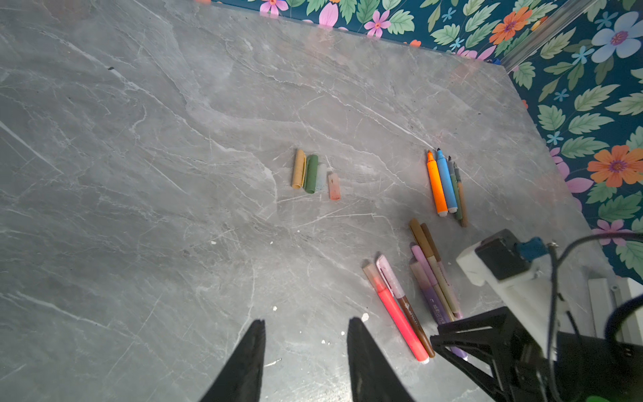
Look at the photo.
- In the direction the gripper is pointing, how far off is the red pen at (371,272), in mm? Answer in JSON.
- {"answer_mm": 175}
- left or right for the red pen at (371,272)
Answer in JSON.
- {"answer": "right"}
